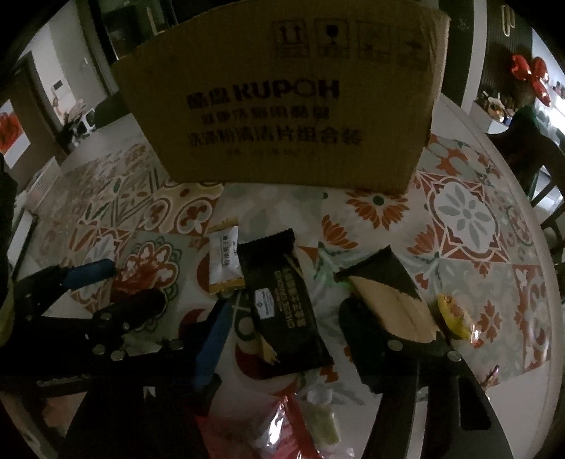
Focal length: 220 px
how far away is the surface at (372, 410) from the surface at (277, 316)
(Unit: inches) ~3.1 in
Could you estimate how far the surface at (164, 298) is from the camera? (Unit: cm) ~12.8 cm
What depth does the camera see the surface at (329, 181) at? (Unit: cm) ~16.7 cm
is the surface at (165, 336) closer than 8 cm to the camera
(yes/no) no
